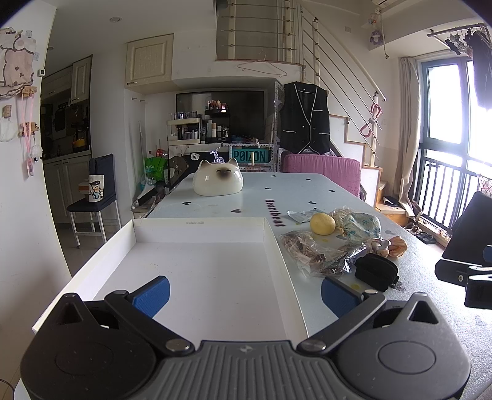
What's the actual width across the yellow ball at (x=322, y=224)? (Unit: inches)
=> 2.3in
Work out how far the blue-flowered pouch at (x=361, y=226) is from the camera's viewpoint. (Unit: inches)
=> 16.9in
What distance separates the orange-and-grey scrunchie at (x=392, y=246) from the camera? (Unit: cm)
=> 38.0cm
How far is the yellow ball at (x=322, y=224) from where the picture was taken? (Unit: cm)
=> 47.6cm
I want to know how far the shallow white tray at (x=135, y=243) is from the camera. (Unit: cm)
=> 42.8cm
